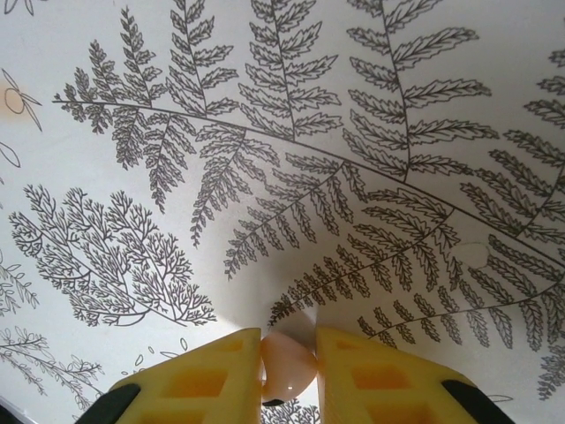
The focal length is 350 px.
| line length the small pink earbud located at column 288, row 364 to the table located at column 265, row 132 | 5.7 centimeters |
| the table located at column 265, row 132 camera distance | 7.6 centimeters |
| camera range to the spot at pixel column 114, row 278 | 10.9 centimeters |
| the spot at pixel column 534, row 168 z distance from camera | 6.3 centimeters |
| the small pink earbud located at column 288, row 364 camera depth | 8.7 centimeters |
| the spot at pixel column 255, row 132 depth | 7.7 centimeters |
| the spot at pixel column 119, row 359 depth (from camera) | 12.4 centimeters |
| distance from the spot at pixel column 534, row 168 to the spot at pixel column 114, row 278 | 11.4 centimeters |
